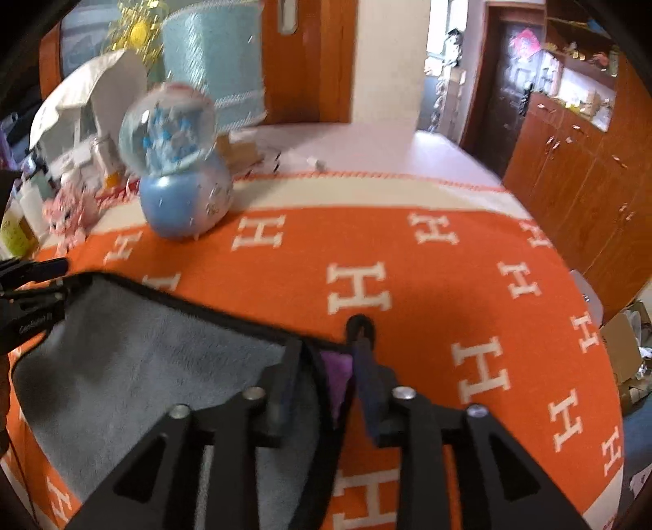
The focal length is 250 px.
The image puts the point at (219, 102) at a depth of 21.5 cm.
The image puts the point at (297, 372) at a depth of 9.5 cm.
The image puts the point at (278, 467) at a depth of 10.2 cm.
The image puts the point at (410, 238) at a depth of 22.5 cm.
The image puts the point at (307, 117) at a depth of 46.1 cm.
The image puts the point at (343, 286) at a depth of 18.8 cm.
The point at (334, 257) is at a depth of 20.7 cm.
